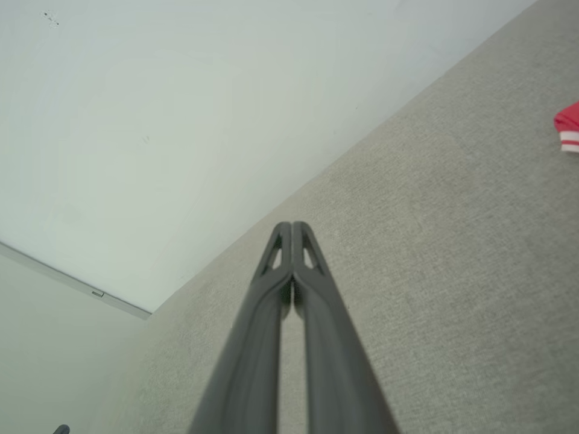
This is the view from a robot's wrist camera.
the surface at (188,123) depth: 639 millimeters
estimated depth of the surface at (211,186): 736 millimeters
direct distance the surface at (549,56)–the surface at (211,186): 651 millimeters
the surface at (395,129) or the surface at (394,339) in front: the surface at (394,339)
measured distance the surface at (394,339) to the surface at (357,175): 215 millimeters
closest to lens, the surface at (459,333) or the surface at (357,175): the surface at (459,333)
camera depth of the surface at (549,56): 255 millimeters
